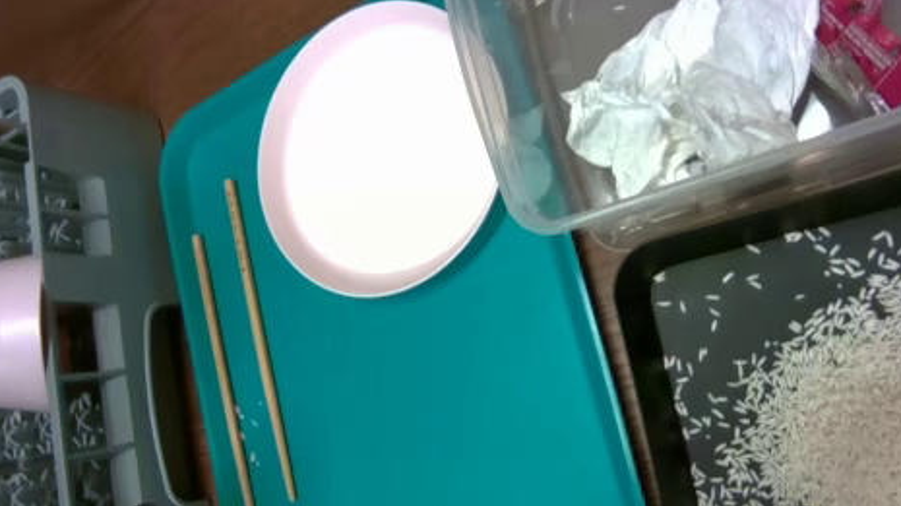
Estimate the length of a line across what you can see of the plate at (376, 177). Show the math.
True size ≈ 18.2 cm
Opposite edges: (328, 25), (407, 287)
Apparent size = √((407 - 328)² + (287 - 25)²) = 274 px
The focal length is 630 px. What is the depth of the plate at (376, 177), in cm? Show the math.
Depth = focal length × true size / apparent size = 630 × 18.2 / 274 = 41.8 cm
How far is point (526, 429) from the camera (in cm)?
36.1
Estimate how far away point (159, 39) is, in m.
0.520
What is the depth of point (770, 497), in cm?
30.2
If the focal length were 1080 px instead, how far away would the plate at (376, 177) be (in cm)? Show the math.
Depth = focal length × true size / apparent size = 1080 × 18.2 / 274 = 71.7 cm
